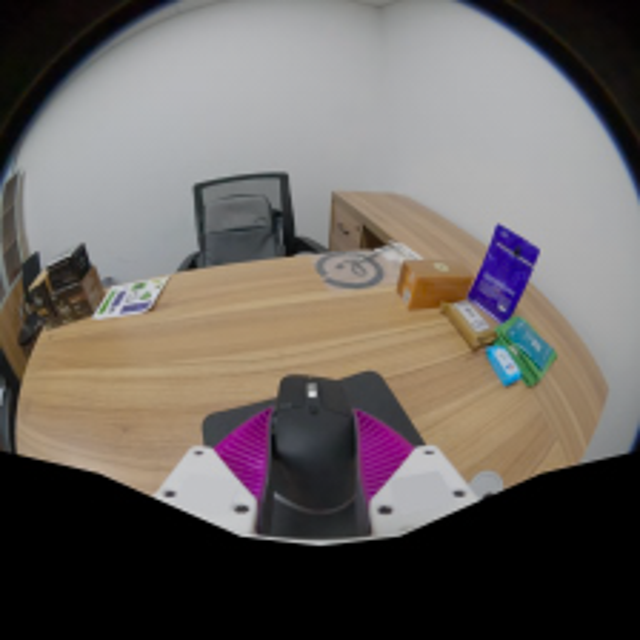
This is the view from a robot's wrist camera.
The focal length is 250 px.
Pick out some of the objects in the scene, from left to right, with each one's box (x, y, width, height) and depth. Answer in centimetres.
1. colorful printed paper: [94, 277, 75, 43], 46.3 cm
2. black office chair: [177, 171, 149, 100], 86.7 cm
3. black mouse pad: [203, 371, 220, 75], 32.7 cm
4. wooden cabinet: [329, 197, 60, 54], 114.3 cm
5. brown package: [397, 260, 77, 49], 44.2 cm
6. brown package: [440, 300, 57, 49], 40.0 cm
7. purple pouch: [469, 226, 71, 97], 41.3 cm
8. blue small packet: [486, 346, 37, 40], 35.0 cm

